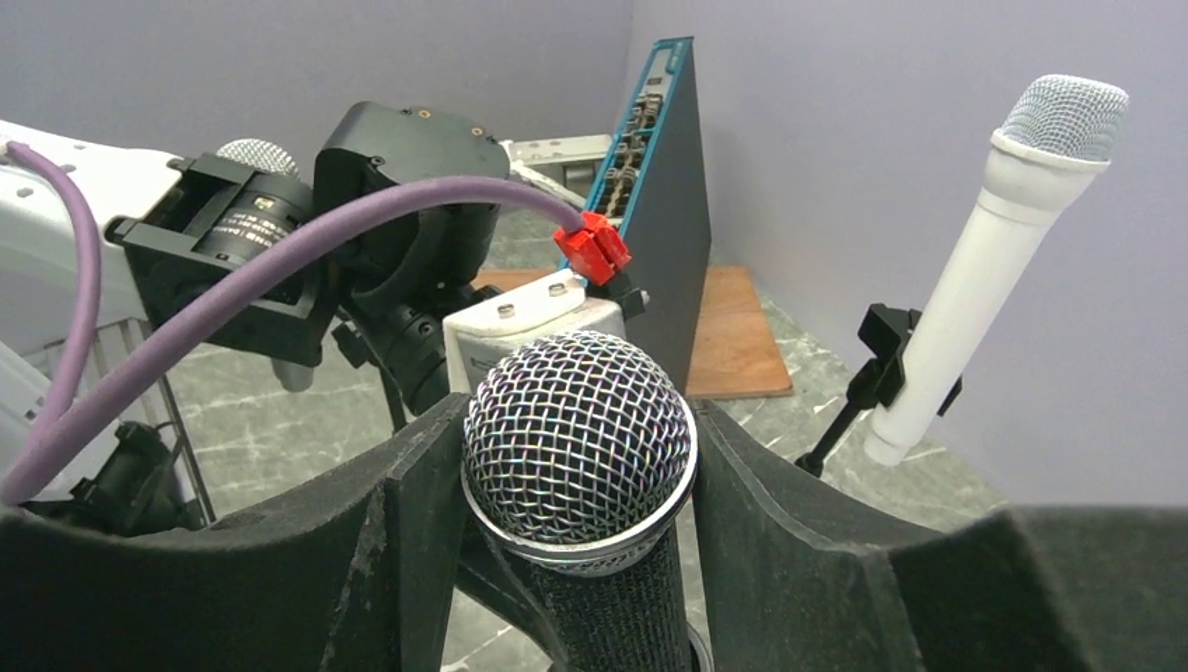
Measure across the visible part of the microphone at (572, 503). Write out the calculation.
Physical span ≈ 4.3 cm
Endpoints: (472, 509), (686, 498)
Span in the image = √((686 − 472)² + (509 − 498)²) = 214 px
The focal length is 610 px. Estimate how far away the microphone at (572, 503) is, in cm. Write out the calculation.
Depth = focal length × physical span ÷ span in the image = 610 × 4.3 ÷ 214 = 12.3 cm
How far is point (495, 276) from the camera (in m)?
0.822
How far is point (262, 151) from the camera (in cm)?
32.6
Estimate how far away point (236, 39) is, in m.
0.599
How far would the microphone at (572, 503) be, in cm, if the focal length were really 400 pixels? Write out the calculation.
Depth = focal length × physical span ÷ span in the image = 400 × 4.3 ÷ 214 = 8.0 cm
